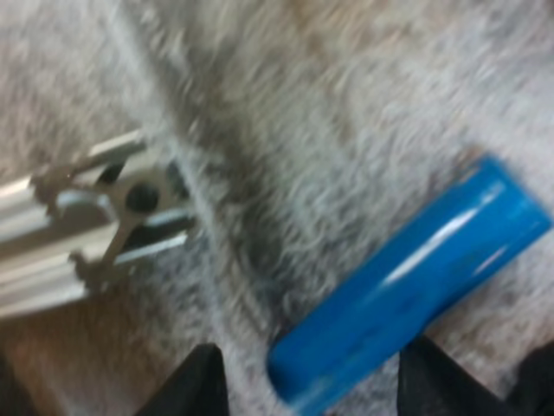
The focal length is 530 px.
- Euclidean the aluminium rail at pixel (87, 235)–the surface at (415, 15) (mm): 70
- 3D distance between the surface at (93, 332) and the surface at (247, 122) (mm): 66
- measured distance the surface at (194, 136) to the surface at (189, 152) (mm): 4
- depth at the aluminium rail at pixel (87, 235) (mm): 97
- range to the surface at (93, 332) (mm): 129
